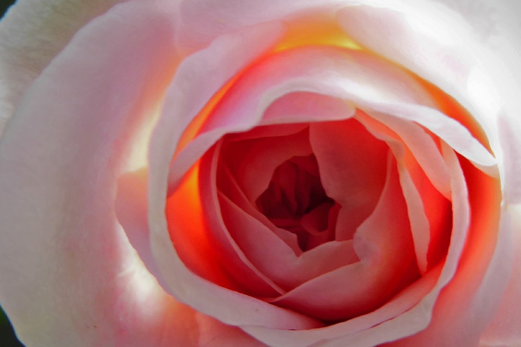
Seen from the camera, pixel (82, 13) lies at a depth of 12.4cm.
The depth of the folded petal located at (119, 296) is 13.1cm.
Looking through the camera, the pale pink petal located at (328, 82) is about 11.9cm away.
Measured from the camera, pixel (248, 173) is 13.6cm away.
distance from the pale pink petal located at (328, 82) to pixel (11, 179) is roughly 4.2cm
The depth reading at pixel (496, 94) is 12.1cm.
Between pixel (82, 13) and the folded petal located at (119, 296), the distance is 3.9cm.
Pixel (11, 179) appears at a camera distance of 11.9cm.
